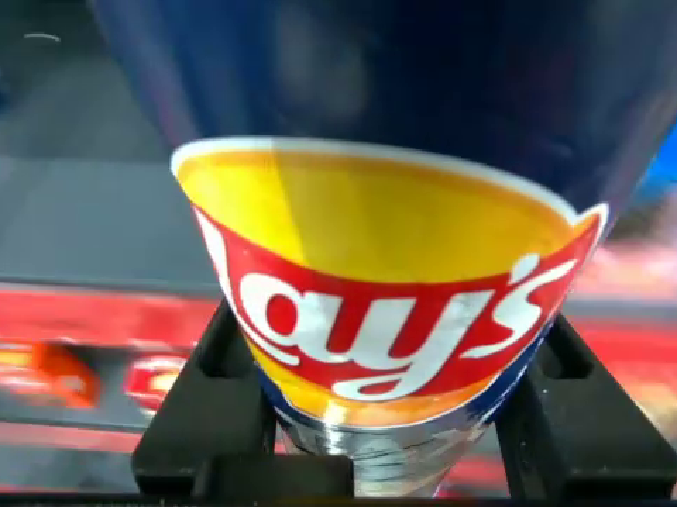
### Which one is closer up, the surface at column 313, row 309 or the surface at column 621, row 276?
The surface at column 313, row 309 is closest.

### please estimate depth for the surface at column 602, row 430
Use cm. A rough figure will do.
Estimated at 7 cm.

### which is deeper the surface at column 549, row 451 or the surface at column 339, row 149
The surface at column 549, row 451, by depth.

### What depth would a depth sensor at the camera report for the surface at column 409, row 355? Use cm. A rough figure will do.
6 cm.

